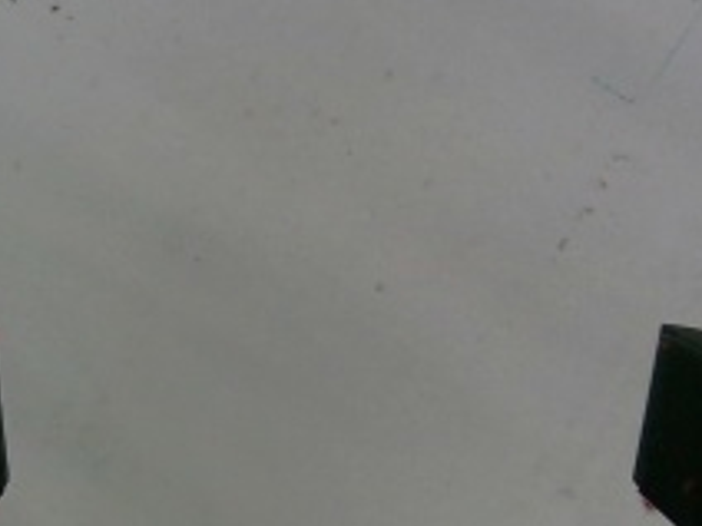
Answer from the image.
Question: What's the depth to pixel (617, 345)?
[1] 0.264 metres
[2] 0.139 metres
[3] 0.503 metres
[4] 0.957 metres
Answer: 1

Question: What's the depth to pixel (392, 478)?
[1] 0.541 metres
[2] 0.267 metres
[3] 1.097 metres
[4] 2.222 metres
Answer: 2

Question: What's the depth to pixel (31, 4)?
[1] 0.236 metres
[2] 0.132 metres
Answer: 1

